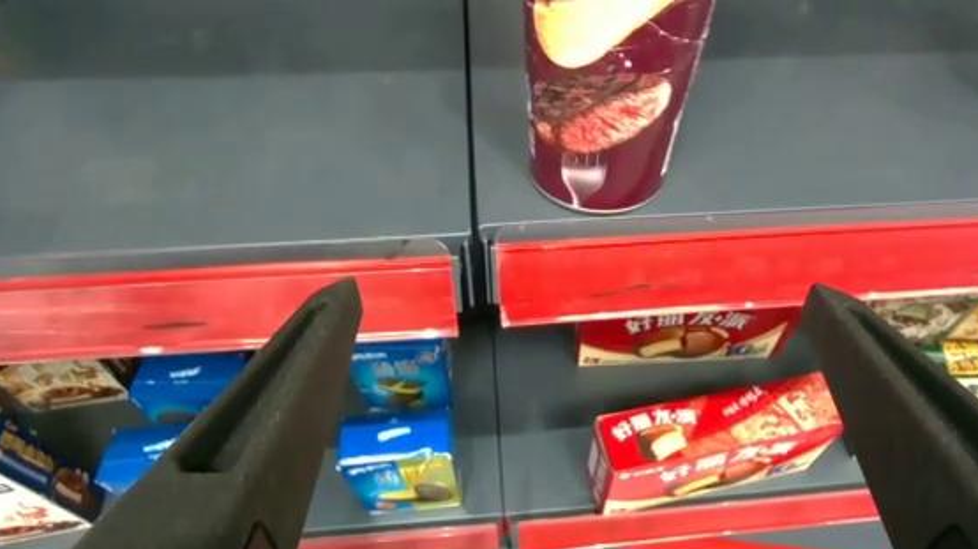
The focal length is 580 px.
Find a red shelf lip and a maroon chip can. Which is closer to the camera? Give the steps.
Red shelf lip: pixel (196, 309), depth ~ 25.1 cm
Maroon chip can: pixel (615, 50), depth ~ 20.0 cm
Comparison: 20.0 < 25.1
Answer: maroon chip can
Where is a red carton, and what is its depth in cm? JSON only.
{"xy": [701, 443], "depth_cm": 50.2}
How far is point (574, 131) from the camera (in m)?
0.228
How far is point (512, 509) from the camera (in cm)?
57.0
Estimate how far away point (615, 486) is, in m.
0.509
